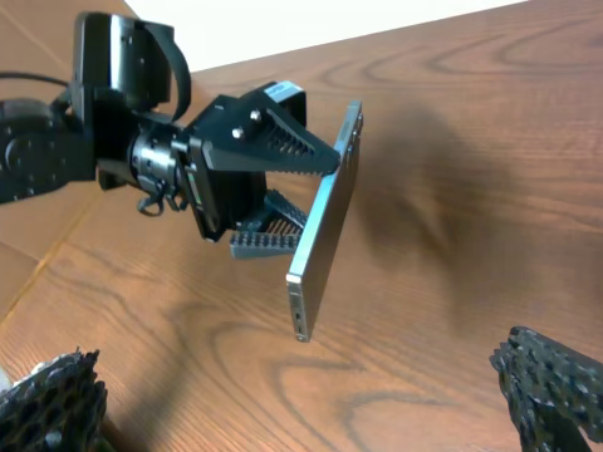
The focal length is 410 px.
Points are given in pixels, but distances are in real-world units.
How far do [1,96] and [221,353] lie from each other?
2.336 ft

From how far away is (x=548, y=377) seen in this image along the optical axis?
0.08 m

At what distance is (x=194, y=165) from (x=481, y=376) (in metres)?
0.28

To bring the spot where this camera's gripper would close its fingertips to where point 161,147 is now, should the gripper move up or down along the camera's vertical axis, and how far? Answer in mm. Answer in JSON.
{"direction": "up", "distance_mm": 91}

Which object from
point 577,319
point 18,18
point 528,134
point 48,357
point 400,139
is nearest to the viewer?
point 577,319

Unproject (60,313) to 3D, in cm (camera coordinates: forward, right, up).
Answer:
(73.0, -44.6, -16.2)

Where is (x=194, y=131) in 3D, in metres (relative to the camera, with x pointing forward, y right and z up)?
(0.257, -0.069, 0.061)

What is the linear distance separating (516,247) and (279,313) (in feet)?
0.84

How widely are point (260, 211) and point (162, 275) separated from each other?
0.37 meters

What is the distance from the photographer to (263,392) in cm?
43.3

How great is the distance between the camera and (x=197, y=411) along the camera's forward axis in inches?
18.20

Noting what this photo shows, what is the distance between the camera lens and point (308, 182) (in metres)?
0.58

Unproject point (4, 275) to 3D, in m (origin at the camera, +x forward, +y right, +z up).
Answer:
(0.826, -0.629, -0.105)

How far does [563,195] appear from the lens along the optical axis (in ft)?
1.27

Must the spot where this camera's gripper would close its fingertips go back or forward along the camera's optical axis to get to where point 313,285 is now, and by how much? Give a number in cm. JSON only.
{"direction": "forward", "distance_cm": 14.1}

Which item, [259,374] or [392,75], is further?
[392,75]

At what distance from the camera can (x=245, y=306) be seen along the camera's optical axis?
512 mm

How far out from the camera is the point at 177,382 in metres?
0.50

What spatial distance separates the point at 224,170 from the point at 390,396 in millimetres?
254

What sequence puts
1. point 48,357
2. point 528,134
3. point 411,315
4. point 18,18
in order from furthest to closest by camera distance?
point 18,18 > point 48,357 > point 528,134 > point 411,315

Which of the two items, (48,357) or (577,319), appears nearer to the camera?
(577,319)

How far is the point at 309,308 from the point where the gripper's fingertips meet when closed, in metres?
0.14

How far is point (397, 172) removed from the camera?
0.50m

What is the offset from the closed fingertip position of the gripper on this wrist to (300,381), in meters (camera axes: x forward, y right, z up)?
(0.324, 0.004, -0.125)

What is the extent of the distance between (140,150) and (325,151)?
14.0cm

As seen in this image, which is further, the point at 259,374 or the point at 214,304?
the point at 214,304

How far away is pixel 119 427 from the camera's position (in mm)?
508
